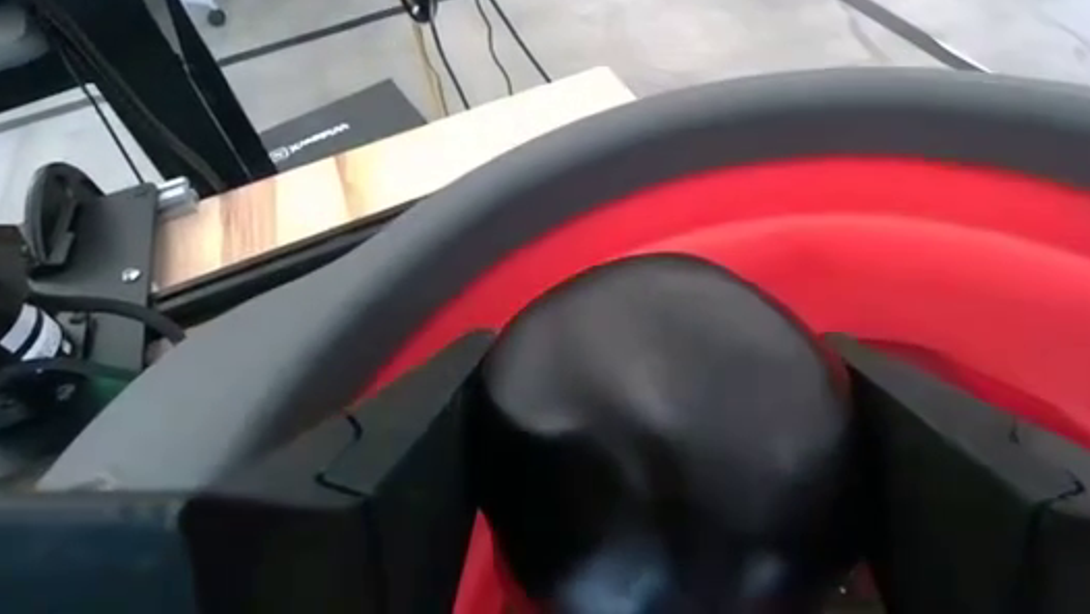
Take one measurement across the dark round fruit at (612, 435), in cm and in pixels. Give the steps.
Actual size ≈ 4.7 cm
Endpoints: (481, 435), (852, 435)
Size in pixels = 852 - 481 = 371 px
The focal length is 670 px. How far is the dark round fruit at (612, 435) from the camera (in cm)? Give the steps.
Distance from the camera = focal length × actual size / size in pixels = 670 × 4.7 / 371 = 8.5 cm
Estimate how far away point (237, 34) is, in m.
2.20
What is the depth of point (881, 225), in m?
0.13
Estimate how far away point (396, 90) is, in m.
1.66
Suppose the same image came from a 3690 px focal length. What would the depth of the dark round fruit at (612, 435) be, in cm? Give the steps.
Distance from the camera = focal length × actual size / size in pixels = 3690 × 4.7 / 371 = 46.7 cm
